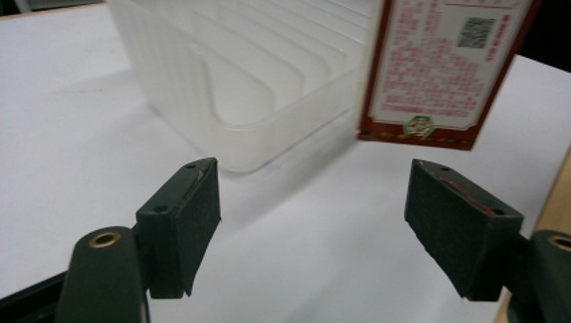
Input: Say how much deeper the surface at 66,70 sits than the surface at 349,267. (Unit: centimeters)
Output: 9.8cm
Input: I need to know: is the surface at 53,80 nearer the camera than the surface at 177,221 is? Answer yes or no.
Output: no
Input: Where along the depth axis is the surface at 322,257, counting from the camera in centimeters?
Output: 17.2cm
Input: Give the depth of the surface at 300,163 relative to the camera. (Unit: centimeters)
Output: 22.1cm
Input: How far would I have to move to get from the surface at 300,163 to the surface at 349,267 in a straight line in centimeters?
Output: 8.3cm
Input: i need the depth for the surface at 302,296
(Unit: centimeters)
Output: 15.5cm
